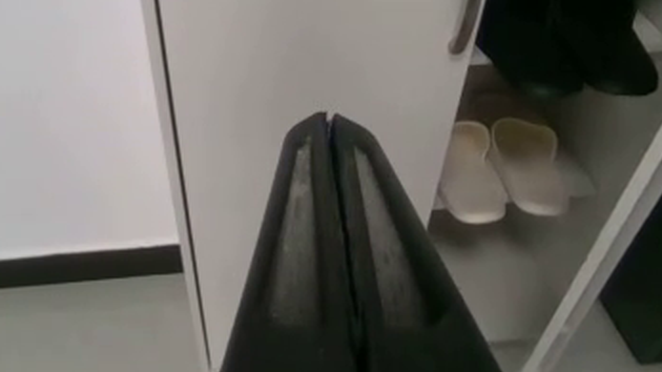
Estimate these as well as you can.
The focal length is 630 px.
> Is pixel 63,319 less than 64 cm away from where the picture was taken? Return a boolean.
false
